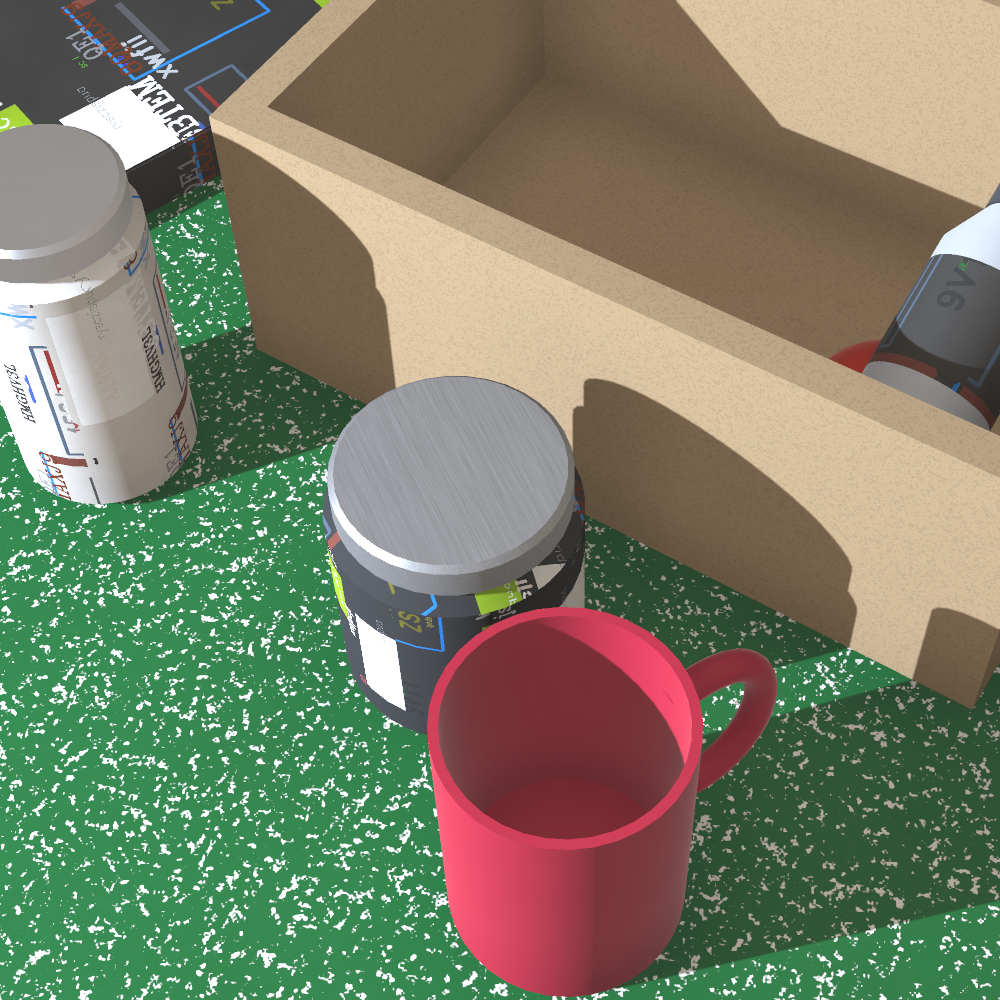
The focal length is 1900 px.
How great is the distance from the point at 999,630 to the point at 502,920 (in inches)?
7.12

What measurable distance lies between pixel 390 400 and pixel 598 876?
0.539ft

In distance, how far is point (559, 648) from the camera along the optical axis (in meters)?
0.553

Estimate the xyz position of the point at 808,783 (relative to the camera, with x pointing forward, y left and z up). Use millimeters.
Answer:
(619, -100, -92)

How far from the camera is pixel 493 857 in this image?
51.4 cm

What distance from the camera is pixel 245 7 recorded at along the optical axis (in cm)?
81.4

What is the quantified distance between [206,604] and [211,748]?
0.057 m

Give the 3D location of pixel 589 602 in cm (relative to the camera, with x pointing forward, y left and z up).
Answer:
(66.3, -3.1, -3.6)

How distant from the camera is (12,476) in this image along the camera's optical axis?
0.703m

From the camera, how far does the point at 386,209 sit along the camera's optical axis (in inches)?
24.35

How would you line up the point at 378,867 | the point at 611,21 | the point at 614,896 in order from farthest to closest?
the point at 611,21, the point at 378,867, the point at 614,896

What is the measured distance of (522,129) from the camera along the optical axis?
0.798m

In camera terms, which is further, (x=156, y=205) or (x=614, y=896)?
(x=156, y=205)

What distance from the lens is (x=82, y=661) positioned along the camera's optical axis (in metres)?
0.655

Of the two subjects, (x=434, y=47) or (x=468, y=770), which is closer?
(x=468, y=770)

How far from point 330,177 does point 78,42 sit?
23.5cm

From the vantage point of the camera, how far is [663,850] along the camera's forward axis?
522 millimetres
